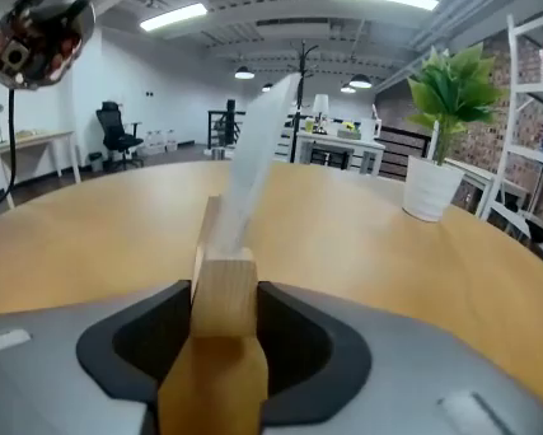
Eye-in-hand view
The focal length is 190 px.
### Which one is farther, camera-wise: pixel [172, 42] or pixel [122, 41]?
pixel [172, 42]

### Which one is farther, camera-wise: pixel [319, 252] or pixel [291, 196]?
pixel [291, 196]

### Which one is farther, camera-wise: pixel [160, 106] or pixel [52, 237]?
pixel [160, 106]

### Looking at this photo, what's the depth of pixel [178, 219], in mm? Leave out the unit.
277

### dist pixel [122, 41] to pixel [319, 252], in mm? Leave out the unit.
5764

